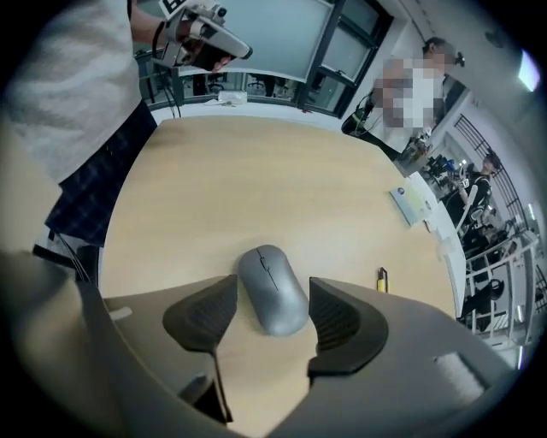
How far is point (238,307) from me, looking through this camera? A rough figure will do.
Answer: Around 13 centimeters.
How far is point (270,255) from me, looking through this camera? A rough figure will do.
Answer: Around 14 centimeters.
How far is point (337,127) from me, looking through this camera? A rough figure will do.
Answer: Around 186 centimeters.
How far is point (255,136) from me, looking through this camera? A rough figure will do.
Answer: Around 31 centimeters.
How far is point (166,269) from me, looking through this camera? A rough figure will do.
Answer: Around 13 centimeters.
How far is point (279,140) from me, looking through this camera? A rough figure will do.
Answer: Around 32 centimeters.
